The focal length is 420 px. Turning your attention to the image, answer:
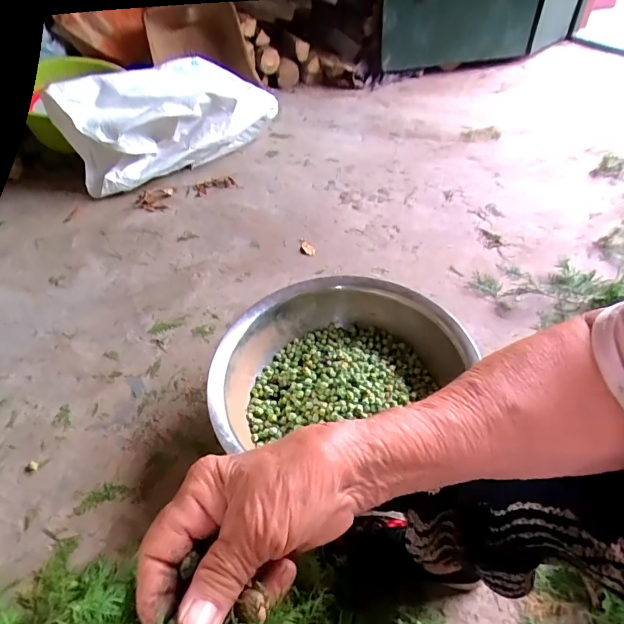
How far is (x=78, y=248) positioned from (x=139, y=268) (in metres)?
0.210

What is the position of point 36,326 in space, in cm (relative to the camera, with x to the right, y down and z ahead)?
(-65.3, 3.4, 99.9)

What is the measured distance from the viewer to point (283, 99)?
1.860 metres

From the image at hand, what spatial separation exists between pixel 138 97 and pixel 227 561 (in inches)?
56.75

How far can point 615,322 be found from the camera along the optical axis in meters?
0.257

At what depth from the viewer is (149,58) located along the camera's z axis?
1.575m

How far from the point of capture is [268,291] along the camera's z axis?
1.055 m

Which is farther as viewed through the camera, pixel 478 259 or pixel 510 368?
pixel 478 259

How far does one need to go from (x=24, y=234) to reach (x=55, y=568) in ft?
3.221

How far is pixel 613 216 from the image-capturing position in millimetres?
1173

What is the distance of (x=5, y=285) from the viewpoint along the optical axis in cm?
109.5

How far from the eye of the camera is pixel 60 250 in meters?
1.187

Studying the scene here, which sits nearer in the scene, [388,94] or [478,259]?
[478,259]

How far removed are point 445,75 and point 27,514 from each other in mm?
2171

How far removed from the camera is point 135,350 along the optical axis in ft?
3.092

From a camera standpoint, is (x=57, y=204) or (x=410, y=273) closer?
(x=410, y=273)

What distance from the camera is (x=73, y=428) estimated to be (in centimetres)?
82.2

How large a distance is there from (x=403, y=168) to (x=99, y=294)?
1.042 m

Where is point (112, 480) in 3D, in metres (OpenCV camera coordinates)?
(-0.355, 0.300, 0.753)

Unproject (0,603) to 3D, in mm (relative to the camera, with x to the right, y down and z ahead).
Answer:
(-459, 429, 622)

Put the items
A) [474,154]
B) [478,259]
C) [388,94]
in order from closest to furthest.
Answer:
[478,259]
[474,154]
[388,94]

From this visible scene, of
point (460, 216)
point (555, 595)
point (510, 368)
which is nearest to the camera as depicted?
point (510, 368)

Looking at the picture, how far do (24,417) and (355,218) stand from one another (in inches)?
37.52
